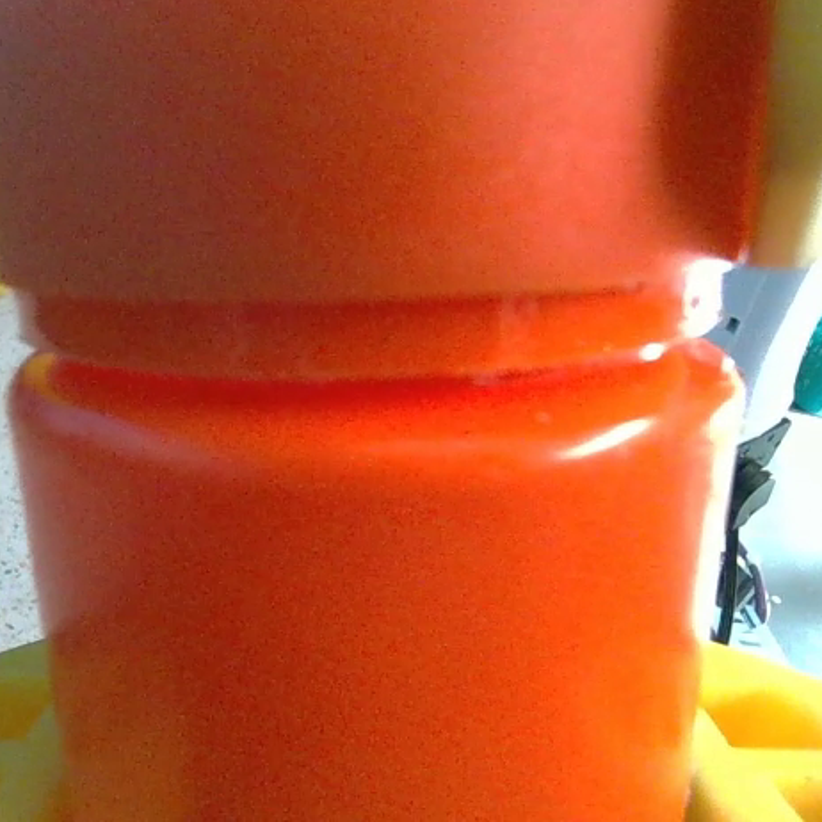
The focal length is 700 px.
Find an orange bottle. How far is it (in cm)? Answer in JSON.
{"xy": [374, 417], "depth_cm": 4.6}
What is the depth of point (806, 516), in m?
0.611
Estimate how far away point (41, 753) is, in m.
0.059
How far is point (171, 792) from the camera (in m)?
0.052
